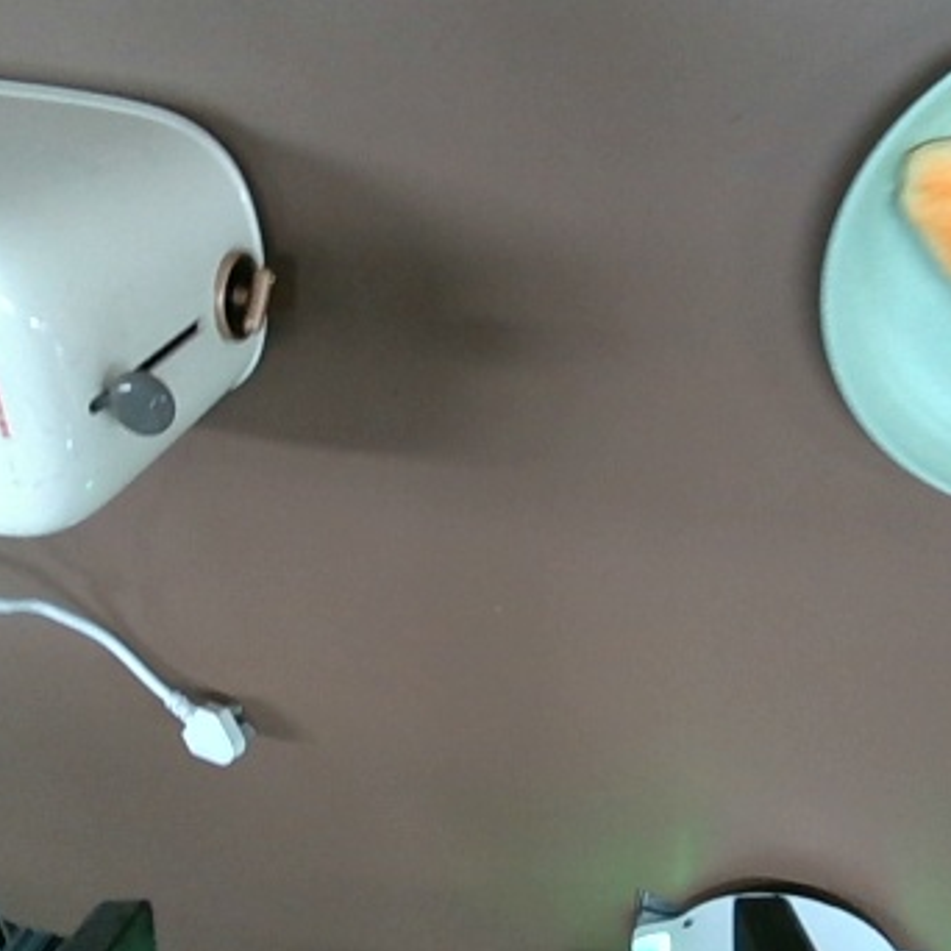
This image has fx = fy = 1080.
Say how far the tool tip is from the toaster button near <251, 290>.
~35.8 centimetres
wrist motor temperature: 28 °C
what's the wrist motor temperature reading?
28 °c
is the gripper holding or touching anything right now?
no, it doesn't look like it's holding or touching anything in view.
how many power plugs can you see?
there's just one plug in view.
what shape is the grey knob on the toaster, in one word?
round
